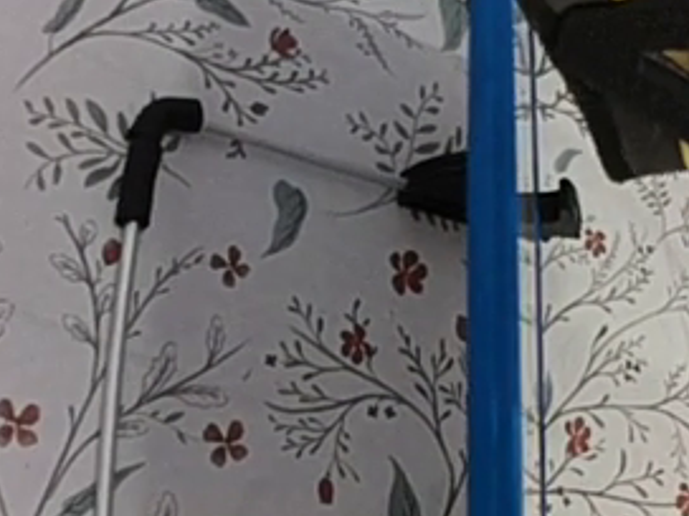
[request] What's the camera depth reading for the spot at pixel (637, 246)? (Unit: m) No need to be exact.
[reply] 0.38 m
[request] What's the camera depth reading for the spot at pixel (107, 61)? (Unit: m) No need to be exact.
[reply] 0.26 m
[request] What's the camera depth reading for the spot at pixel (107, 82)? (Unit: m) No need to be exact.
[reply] 0.26 m
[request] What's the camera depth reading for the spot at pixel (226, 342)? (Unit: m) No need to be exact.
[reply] 0.26 m
